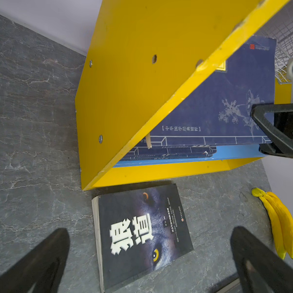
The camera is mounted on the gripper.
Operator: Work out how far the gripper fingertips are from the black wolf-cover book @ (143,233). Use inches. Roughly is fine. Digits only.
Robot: 10
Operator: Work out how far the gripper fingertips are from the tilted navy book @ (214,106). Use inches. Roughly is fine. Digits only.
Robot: 6
